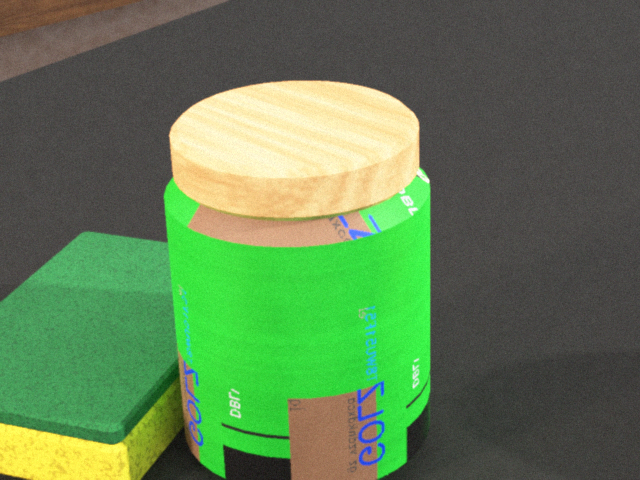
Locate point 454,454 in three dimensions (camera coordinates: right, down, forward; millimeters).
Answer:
(40, 64, 430)

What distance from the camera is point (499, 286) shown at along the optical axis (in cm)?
52.3

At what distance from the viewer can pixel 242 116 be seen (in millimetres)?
399

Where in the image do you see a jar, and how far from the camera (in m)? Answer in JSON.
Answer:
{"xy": [301, 281], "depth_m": 0.375}

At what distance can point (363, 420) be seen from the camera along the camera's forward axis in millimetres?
399

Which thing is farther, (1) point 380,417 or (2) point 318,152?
(1) point 380,417

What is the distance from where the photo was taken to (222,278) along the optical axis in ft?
1.250

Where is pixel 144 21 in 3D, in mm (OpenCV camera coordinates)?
(-435, -541, 3586)

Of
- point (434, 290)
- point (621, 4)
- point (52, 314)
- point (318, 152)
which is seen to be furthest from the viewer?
point (621, 4)

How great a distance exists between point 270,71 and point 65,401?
0.352 metres

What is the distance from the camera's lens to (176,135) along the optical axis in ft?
1.277

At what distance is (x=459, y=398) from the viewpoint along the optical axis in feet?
1.499

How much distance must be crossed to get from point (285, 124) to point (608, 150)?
27.5 cm

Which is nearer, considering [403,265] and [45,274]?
[403,265]

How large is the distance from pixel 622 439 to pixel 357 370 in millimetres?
94

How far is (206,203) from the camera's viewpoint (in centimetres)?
37.8

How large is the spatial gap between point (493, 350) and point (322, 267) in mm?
126

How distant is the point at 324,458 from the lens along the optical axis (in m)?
0.400
